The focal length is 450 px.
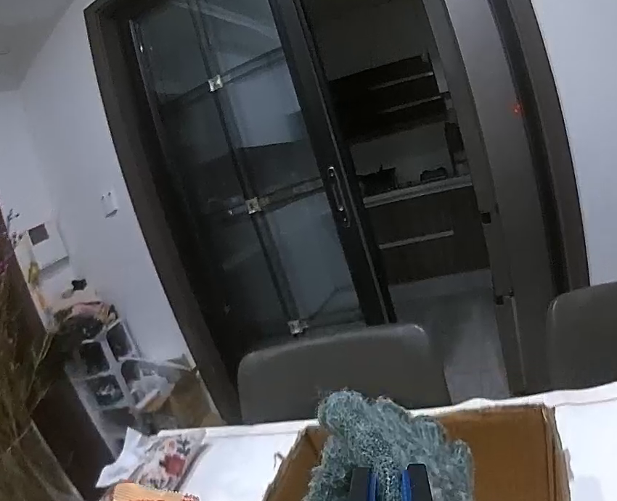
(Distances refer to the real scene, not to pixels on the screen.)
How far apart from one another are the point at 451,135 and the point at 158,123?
2.443m

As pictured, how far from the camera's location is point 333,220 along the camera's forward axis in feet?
5.330

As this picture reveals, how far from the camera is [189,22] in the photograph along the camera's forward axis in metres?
1.595

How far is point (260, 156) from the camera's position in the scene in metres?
1.648

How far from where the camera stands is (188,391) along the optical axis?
1.811 m

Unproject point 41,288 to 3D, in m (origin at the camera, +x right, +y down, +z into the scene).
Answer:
(-1.257, 0.095, 1.830)

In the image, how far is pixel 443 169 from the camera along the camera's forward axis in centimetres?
350.9

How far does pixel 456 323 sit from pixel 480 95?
1.601m

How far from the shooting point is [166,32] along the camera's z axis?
5.387 feet

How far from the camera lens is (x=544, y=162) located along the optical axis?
1.281 m

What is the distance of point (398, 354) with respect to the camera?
0.671 meters

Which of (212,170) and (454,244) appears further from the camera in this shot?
(454,244)

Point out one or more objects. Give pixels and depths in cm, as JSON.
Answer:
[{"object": "limp dark-green felt scouring cloth", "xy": [390, 444], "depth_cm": 12.4}]

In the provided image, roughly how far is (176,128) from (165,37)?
1.341 ft

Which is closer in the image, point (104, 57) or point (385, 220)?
point (104, 57)

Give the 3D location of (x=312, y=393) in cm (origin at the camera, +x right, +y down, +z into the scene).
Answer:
(0.4, 24.0, 73.1)

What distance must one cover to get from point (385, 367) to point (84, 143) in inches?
67.06
